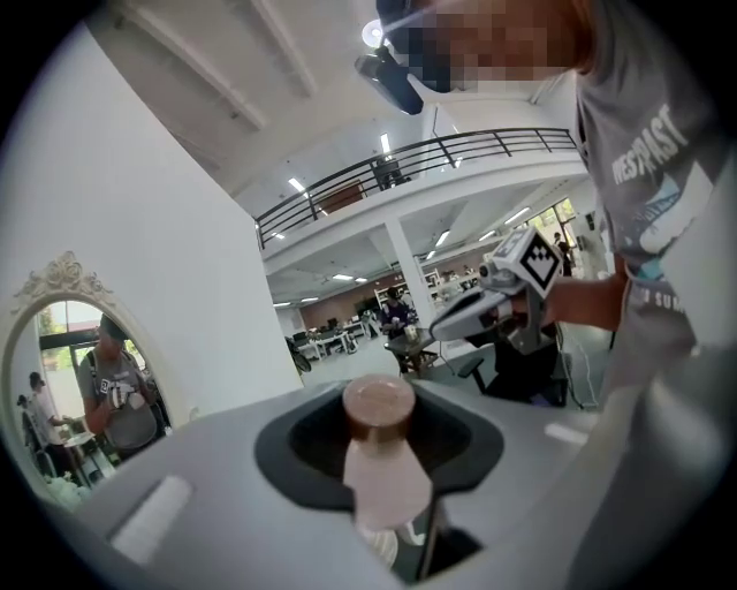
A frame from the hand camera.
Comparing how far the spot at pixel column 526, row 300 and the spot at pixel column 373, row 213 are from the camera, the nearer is the spot at pixel column 526, row 300.
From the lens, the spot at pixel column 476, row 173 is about 2.0m away.
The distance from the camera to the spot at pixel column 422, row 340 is 1.8m.
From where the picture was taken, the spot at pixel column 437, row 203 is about 2.2m away.
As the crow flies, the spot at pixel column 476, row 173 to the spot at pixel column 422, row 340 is 2.5m.
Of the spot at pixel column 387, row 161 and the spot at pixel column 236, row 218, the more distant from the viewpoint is the spot at pixel column 387, row 161.
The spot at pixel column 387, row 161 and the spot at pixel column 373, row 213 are 1.1m apart.
